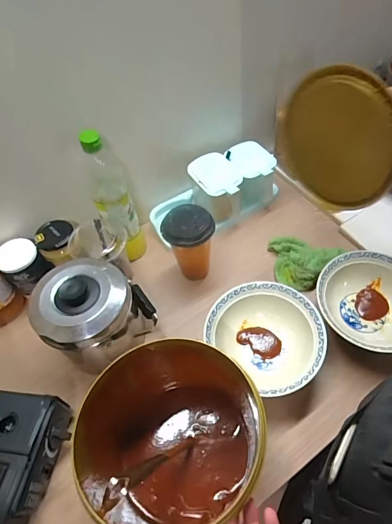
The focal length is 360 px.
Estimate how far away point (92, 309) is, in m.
0.505
